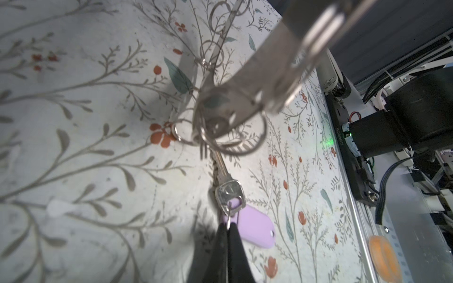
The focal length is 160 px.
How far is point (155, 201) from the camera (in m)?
0.089
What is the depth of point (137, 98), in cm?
10.4
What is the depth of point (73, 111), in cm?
8.2
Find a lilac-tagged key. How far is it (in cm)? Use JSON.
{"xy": [255, 225], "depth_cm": 11.5}
